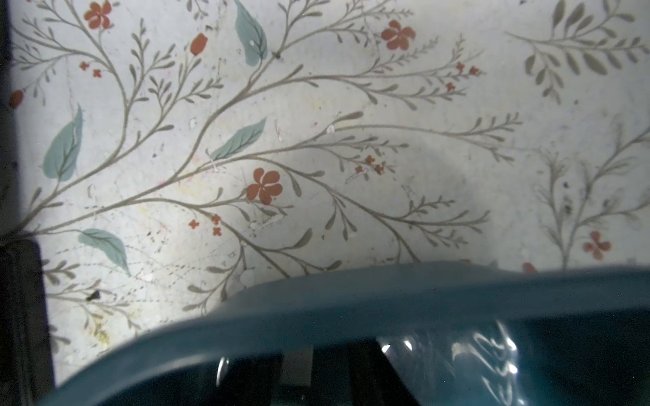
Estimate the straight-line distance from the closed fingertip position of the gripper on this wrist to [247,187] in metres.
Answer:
0.062

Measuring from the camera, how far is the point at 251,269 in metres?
0.101

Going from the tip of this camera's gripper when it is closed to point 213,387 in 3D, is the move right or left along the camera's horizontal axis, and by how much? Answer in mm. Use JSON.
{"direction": "left", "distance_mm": 39}

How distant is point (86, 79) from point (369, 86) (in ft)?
0.425

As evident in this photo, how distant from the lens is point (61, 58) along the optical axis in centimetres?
10.4

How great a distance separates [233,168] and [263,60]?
0.049m

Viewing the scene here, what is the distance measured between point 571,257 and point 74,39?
24.5cm

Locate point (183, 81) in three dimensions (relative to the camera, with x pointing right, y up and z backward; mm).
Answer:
(-59, 50, -104)

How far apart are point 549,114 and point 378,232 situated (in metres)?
0.096

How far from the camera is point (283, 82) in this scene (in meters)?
0.105

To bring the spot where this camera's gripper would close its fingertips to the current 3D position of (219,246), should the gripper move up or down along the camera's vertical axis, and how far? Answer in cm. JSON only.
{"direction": "up", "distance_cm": 3.0}

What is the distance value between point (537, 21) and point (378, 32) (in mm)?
76

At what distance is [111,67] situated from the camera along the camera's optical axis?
10.4 centimetres

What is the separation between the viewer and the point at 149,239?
10.1cm

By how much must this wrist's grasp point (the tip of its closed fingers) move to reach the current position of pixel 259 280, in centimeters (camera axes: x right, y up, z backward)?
(-2.3, 1.6, -0.6)

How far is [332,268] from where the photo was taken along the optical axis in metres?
0.101

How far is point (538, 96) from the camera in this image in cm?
10.6

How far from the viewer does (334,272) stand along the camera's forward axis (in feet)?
0.329

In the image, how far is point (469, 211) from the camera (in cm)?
10.3

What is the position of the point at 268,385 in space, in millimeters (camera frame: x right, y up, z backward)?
(-15, -62, -80)

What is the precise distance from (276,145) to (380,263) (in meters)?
0.068

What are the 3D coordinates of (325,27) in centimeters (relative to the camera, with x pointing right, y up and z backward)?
(0.6, 7.4, -10.6)
